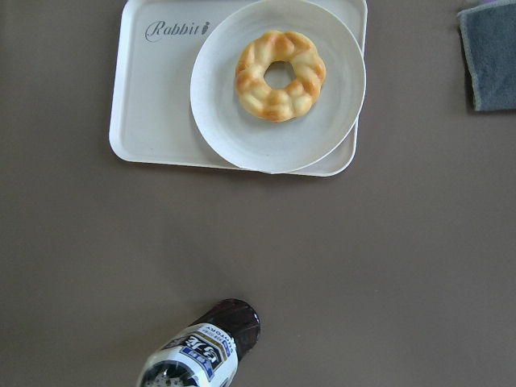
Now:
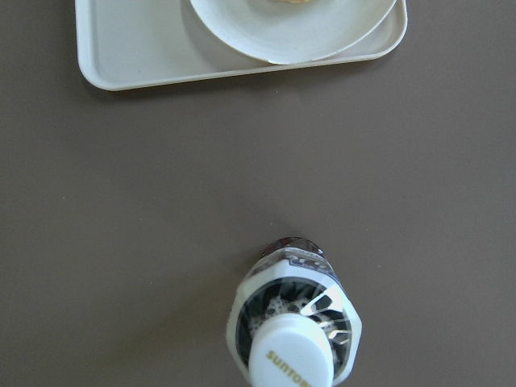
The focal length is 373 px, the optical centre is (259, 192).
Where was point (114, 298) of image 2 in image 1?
[105, 313]
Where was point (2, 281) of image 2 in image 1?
[33, 282]
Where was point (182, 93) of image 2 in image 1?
[179, 172]
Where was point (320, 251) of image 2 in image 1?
[255, 315]
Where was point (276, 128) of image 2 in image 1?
[242, 213]
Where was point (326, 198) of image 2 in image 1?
[269, 275]
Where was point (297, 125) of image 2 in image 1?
[259, 214]
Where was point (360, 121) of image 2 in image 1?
[307, 221]
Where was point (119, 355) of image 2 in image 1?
[102, 354]
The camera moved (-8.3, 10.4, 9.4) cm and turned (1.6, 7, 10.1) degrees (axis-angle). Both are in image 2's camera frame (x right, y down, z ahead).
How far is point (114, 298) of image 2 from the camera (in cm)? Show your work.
Match in image 1: (105, 313)
Lens distortion: small
With the camera's turn undone = (105, 313) rotated by (-1.6, -7, -10.1) degrees = (74, 363)
Disparity in y = 363 - 298 = 65 px
Pixels from centre = 363 - 192 = 171 px
Depth = (focal length · move down - pixels from centre · move ahead) / disparity = (373 · 10.4 - 171 · 9.4) / 65 = (3879.2 - 1607.4) / 65 = 2271.8 / 65 = 35.0 cm
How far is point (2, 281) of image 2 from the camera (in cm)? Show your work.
Match in image 1: (33, 282)
Lens distortion: small
With the camera's turn undone = (33, 282) rotated by (-1.6, -7, -10.1) degrees = (-14, 348)
Disparity in y = 348 - 281 = 67 px
Pixels from centre = 348 - 192 = 156 px
Depth = (focal length · move down - pixels from centre · move ahead) / disparity = (373 · 10.4 - 156 · 9.4) / 67 = (3879.2 - 1466.4) / 67 = 2412.8 / 67 = 36.0 cm
